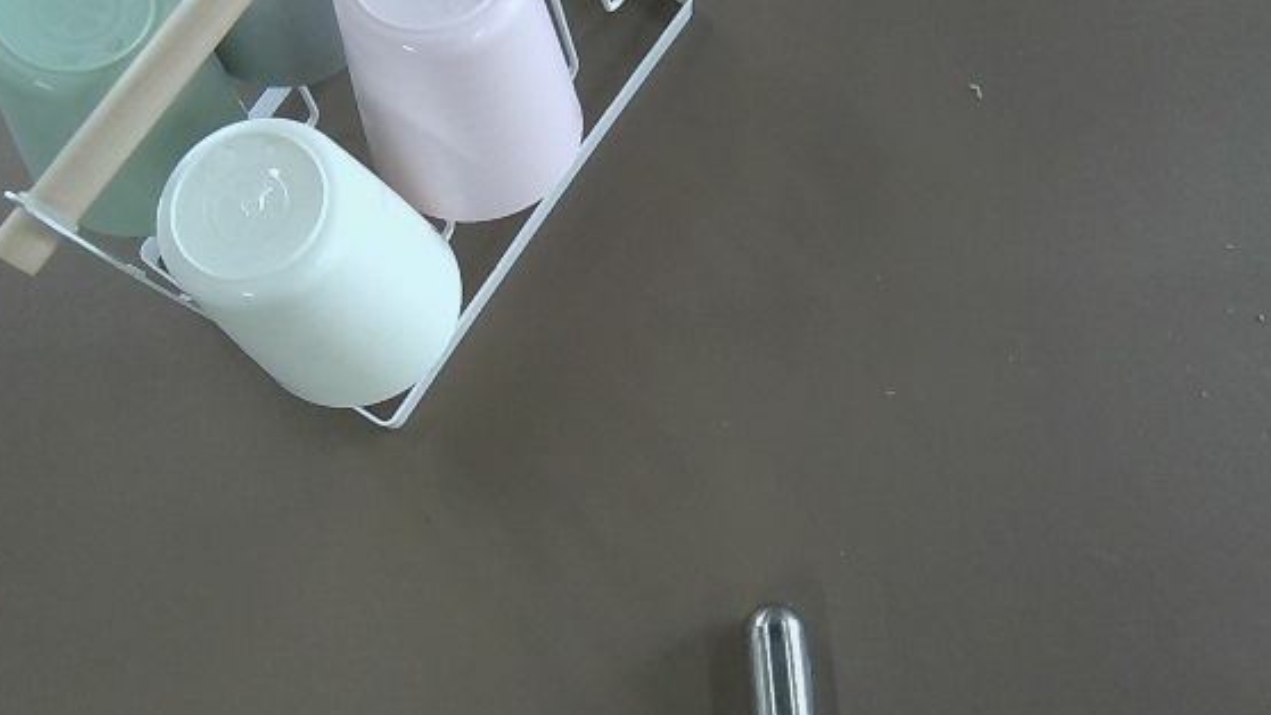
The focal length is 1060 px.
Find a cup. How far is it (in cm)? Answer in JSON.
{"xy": [290, 242], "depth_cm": 28.6}
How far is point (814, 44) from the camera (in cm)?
47.0
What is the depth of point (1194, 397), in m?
0.432
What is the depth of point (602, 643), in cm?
42.2
